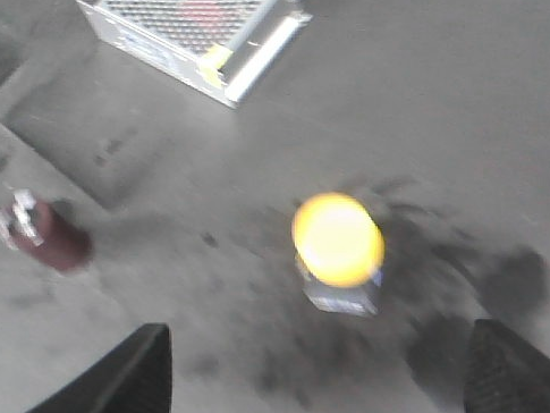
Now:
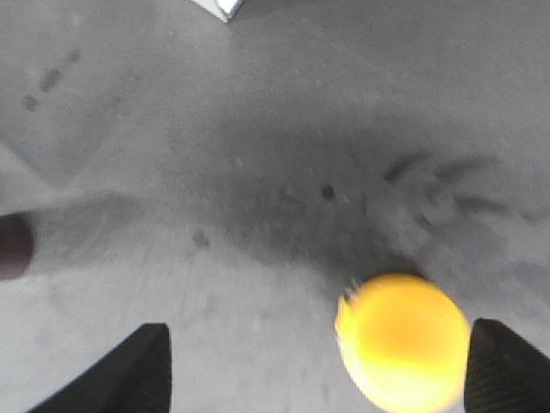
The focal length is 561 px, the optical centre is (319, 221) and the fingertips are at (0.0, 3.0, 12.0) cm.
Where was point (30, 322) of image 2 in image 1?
[84, 303]
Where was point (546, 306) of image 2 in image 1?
[456, 270]
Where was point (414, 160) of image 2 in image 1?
[357, 182]
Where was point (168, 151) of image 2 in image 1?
[190, 185]
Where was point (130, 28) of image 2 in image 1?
[170, 115]
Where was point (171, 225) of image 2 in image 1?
[190, 232]
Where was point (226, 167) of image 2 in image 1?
[229, 193]
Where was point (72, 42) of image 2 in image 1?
[130, 124]
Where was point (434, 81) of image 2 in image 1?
[369, 135]
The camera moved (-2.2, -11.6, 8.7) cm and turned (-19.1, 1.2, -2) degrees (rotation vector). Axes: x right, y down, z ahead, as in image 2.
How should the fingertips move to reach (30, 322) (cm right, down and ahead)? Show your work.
Match in image 1: (84, 303)
Lens distortion: small
Without the rotation = (84, 303) rotated by (19.1, -1.2, 2) degrees = (68, 105)
Parallax in y = 105 − 322 = -217 px
Pixels from centre = 105 − 221 = -116 px
Depth = (focal length × move down − pixels from centre × move ahead) / parallax = (561 × (-11.6) − (-116) × 8.7) / (-217) = (-6507.6 − (-1009.2)) / (-217) = -5498.4 / (-217) = 25.3 cm
Right of the camera = (x − centre x) × depth / focal length = (30 − 319) × 25.3 / 561 = -13.0 cm
Down from the camera = (y − centre y) × depth / focal length = (322 − 221) × 25.3 / 561 = 4.6 cm
From the fingertips = (right, down, depth) − fingertips = (-13.0, 4.6, 25.3) − (0.0, 3.0, 12.0) = (-13.0, 1.6, 13.3) cm
Would the fingertips close on that exact spot? no
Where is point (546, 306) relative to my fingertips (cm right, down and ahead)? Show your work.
Match in image 1: (456, 270)
Lens distortion: small
Without the rotation = (456, 270) rotated by (19.1, -1.2, 2) degrees = (448, 85)
Parallax in y = 85 − 306 = -221 px
Pixels from centre = 85 − 221 = -136 px
Depth = (focal length × move down − pixels from centre × move ahead) / parallax = (561 × (-11.6) − (-136) × 8.7) / (-221) = (-6507.6 − (-1183.2)) / (-221) = -5324.4 / (-221) = 24.1 cm
Right of the camera = (x − centre x) × depth / focal length = (546 − 319) × 24.1 / 561 = 9.8 cm
Down from the camera = (y − centre y) × depth / focal length = (306 − 221) × 24.1 / 561 = 3.7 cm
From the fingertips = (right, down, depth) − fingertips = (9.8, 3.7, 24.1) − (0.0, 3.0, 12.0) = (9.8, 0.7, 12.1) cm
Would the fingertips close on that exact spot? no
